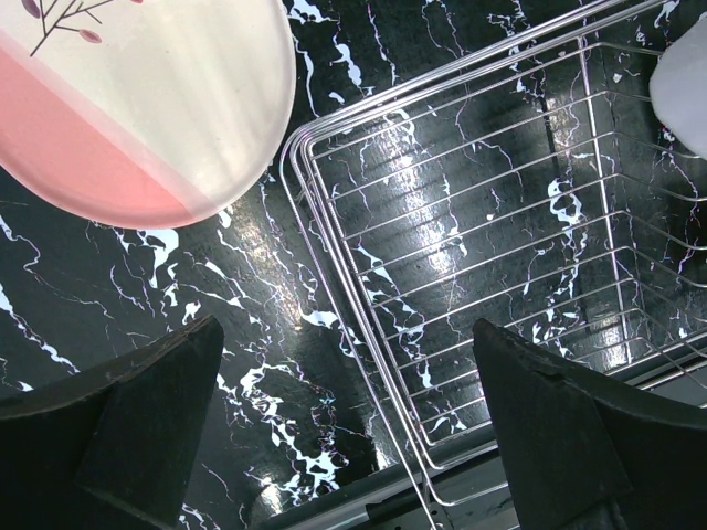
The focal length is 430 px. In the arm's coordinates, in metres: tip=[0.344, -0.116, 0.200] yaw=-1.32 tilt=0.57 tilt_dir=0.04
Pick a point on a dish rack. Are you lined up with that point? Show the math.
Dish rack: pixel (512, 188)
Where the gripper would land: (318, 219)
Gap right in the image ≈ 0.151 m
Gap up in the image ≈ 0.023 m
Image right, in the arm's axes = (cos(yaw), sin(yaw)) = (cos(-1.32), sin(-1.32)) = (0.248, -0.969)
Image up, in the arm's axes = (-sin(yaw), cos(yaw)) = (0.969, 0.248)
Move = gap right · image right + gap up · image up = 0.151 · (0.248, -0.969) + 0.023 · (0.969, 0.248) = (0.060, -0.141) m
New position = tip + move = (0.344, -0.116) + (0.060, -0.141) = (0.404, -0.257) m
Distance to move = √(0.060² + (-0.141)²) = 0.153 m
Lined up (within 0.02 m)? 0.153 ≥ 0.02, so no
